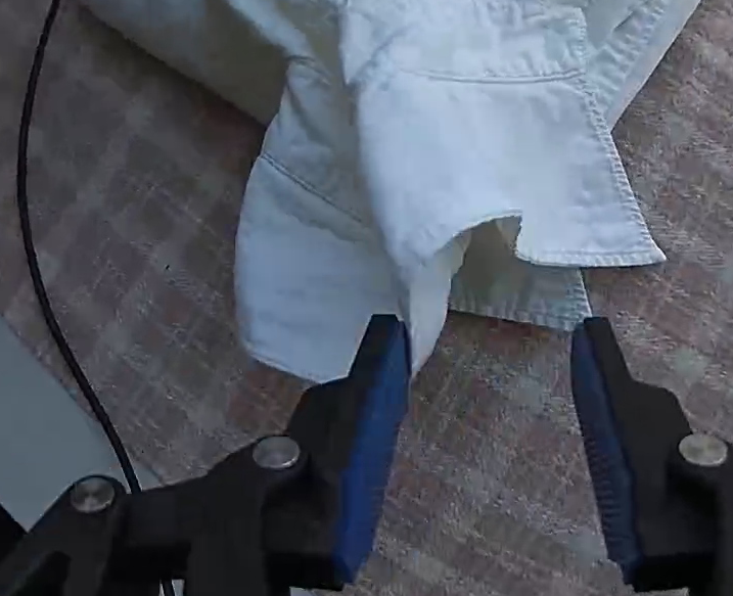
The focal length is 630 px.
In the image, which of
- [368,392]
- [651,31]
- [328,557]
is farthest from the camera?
[651,31]

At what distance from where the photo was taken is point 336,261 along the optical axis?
0.609ft

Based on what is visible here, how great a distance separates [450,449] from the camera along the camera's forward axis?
0.206 m

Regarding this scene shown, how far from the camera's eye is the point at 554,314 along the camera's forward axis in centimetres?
20.2

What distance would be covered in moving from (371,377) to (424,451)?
11.4 centimetres

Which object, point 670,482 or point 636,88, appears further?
point 636,88

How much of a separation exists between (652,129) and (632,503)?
175mm

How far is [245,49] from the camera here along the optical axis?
8.39 inches

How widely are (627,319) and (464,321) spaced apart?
5.5 cm

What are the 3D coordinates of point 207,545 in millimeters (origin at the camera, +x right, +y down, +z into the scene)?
(-20, 30, 69)

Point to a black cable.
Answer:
(27, 123)

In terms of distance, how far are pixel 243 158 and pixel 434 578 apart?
164 millimetres

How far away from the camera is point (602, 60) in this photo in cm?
19.2

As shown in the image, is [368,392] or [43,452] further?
[43,452]

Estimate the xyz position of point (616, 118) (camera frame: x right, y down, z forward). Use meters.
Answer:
(0.088, -0.063, 0.204)

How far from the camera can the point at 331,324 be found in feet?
0.612

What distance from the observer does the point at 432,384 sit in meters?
0.210

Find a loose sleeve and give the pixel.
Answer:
(487, 194)

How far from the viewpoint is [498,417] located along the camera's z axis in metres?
0.205
